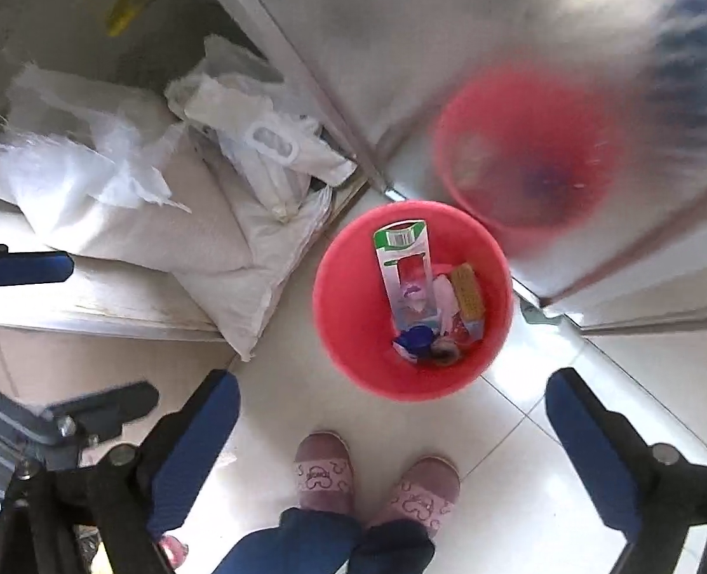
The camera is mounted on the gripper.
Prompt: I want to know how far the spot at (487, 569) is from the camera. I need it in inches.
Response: 21.8 inches

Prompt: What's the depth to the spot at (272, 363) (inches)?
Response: 27.8 inches

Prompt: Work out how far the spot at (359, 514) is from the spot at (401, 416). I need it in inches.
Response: 8.6 inches

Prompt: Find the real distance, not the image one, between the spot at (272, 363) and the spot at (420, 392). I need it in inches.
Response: 14.7 inches

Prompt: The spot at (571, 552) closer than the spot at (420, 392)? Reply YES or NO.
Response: NO

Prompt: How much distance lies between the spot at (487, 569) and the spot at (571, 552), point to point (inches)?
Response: 6.3 inches

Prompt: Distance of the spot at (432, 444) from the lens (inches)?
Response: 23.9 inches

